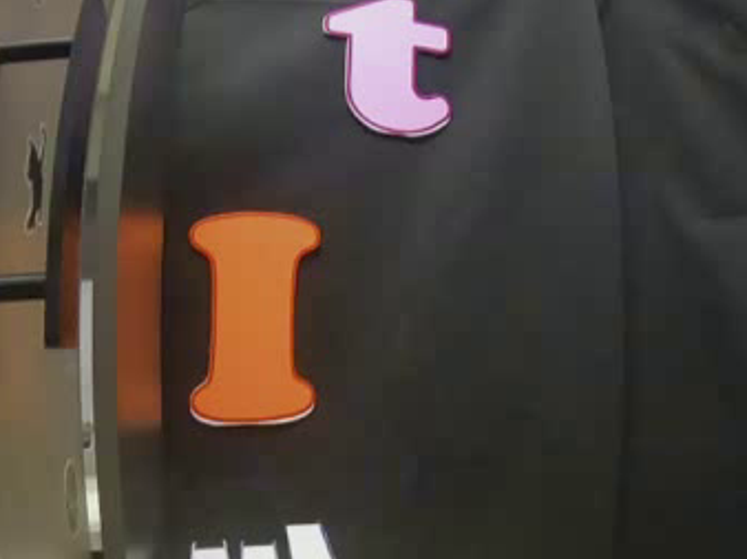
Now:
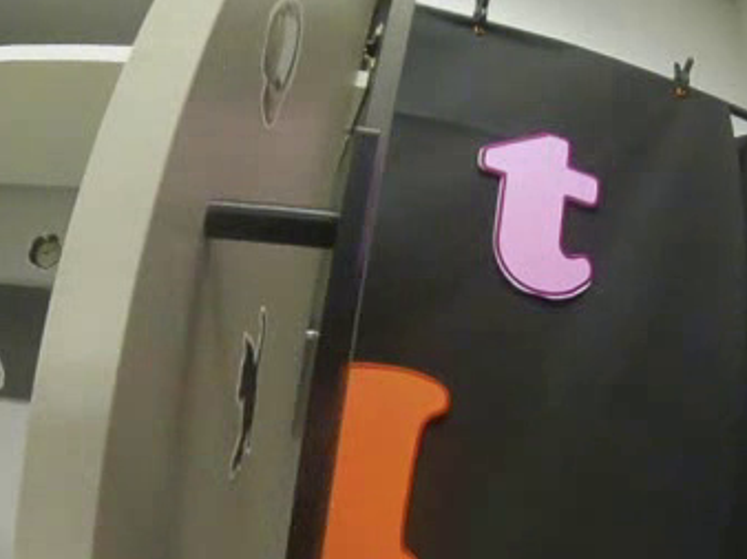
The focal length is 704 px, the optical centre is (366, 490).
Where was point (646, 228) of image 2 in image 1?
[502, 67]
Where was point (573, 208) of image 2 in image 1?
[424, 56]
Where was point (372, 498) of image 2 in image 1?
[256, 333]
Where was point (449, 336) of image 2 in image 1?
[314, 180]
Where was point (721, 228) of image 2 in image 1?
[583, 59]
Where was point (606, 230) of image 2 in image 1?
[460, 72]
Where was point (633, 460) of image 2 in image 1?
[514, 280]
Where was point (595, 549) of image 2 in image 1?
[487, 367]
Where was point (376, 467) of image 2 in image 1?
[257, 304]
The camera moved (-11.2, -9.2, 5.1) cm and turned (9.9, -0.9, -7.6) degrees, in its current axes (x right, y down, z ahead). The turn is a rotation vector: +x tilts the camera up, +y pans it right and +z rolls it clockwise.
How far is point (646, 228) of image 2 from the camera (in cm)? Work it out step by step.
Match in image 1: (502, 67)
Lens distortion: too large to triangulate
Estimated depth ≈ 92.0 cm
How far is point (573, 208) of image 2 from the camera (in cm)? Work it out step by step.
Match in image 1: (424, 56)
Lens distortion: too large to triangulate
Estimated depth ≈ 89.8 cm
